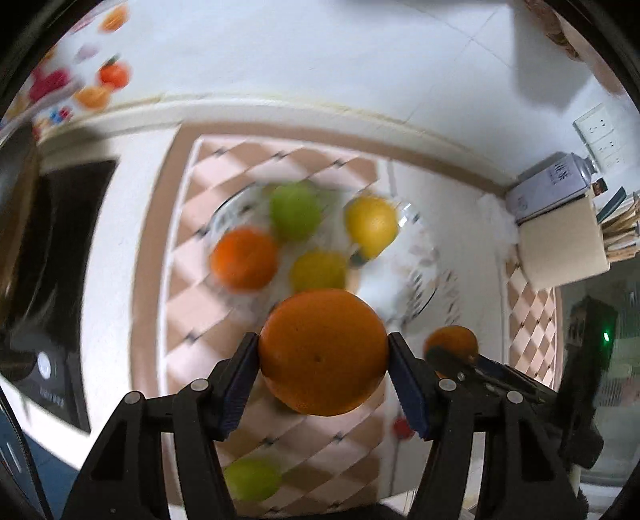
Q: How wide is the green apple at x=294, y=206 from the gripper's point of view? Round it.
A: ~5 cm.
